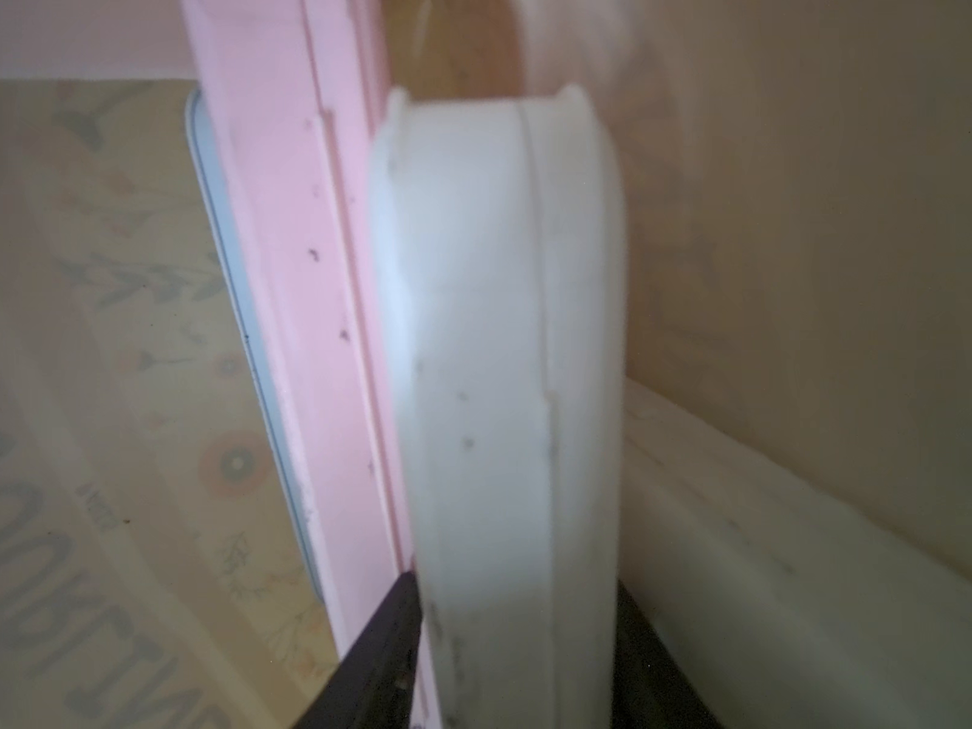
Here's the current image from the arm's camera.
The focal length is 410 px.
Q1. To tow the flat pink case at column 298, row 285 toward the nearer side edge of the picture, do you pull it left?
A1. yes

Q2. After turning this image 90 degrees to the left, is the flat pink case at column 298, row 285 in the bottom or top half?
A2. bottom

